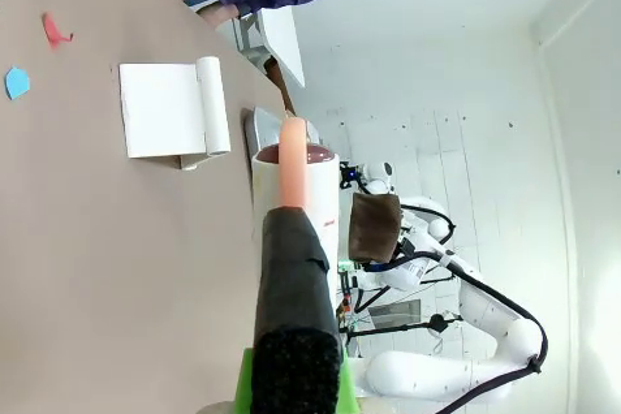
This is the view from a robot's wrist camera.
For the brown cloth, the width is 0.112 metres.
